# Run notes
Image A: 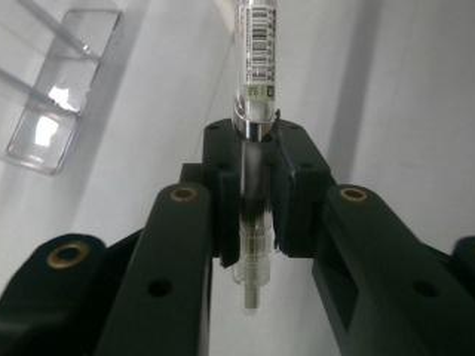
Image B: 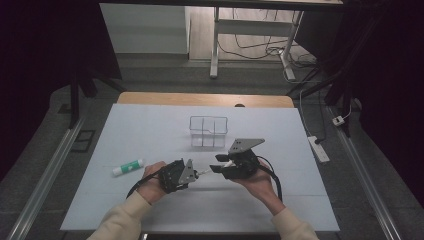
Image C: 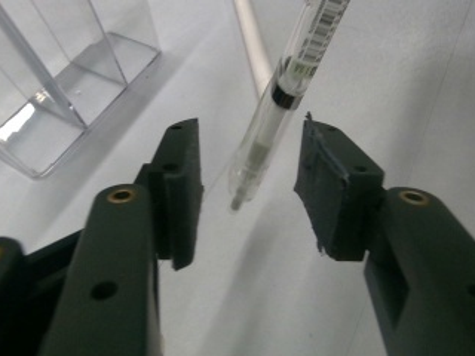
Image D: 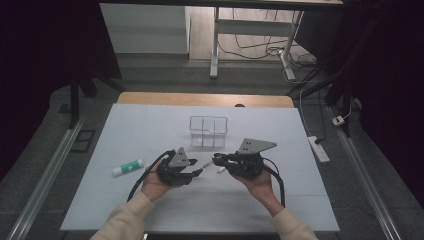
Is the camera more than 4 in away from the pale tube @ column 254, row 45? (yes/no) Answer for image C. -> yes
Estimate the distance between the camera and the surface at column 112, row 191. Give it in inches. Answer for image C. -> 3.2
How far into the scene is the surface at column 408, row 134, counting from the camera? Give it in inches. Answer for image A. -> 5.7
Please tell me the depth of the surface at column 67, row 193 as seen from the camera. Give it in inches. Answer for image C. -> 7.2
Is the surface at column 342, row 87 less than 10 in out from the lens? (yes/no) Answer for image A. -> yes
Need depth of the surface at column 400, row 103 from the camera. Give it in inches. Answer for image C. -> 8.0
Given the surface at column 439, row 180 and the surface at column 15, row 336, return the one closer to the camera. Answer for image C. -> surface at column 15, row 336
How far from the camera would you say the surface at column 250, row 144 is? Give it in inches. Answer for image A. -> 4.0
